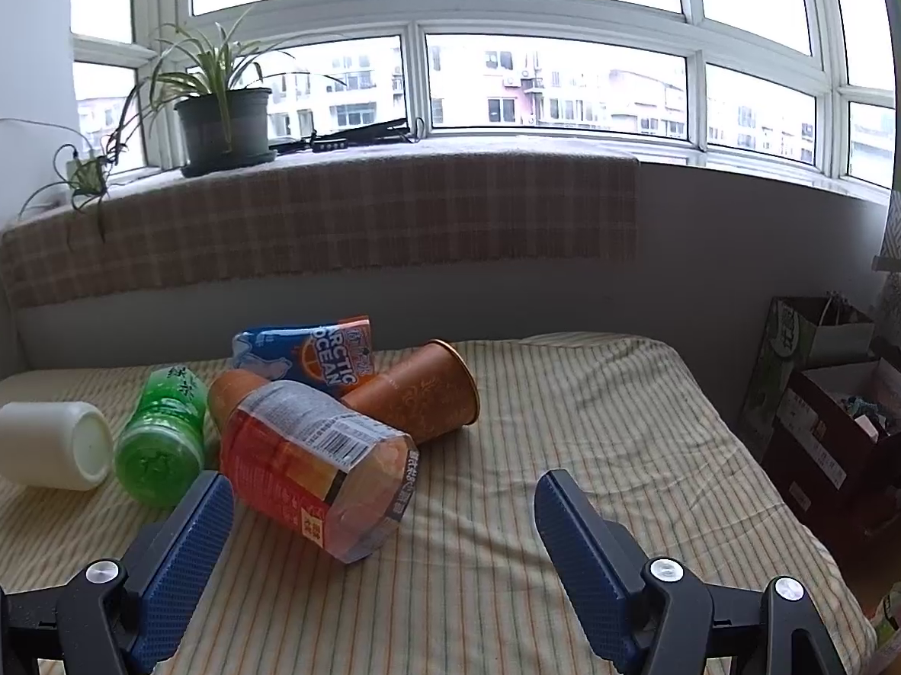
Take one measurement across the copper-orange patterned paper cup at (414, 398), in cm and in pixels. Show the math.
Real size ≈ 5.9 cm
Edge pixels: (394, 366), (438, 437)
Size in the image = sqrt((438 - 394)^2 + (437 - 366)^2) = 84 px
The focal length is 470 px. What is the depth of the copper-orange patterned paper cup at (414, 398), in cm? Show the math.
Distance = focal length * real size / size in the image = 470 * 5.9 / 84 = 33.0 cm
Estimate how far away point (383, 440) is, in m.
0.236
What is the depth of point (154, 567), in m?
0.073
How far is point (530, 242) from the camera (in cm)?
53.8
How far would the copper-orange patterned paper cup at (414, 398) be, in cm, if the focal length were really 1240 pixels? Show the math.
Distance = focal length * real size / size in the image = 1240 * 5.9 / 84 = 87.1 cm
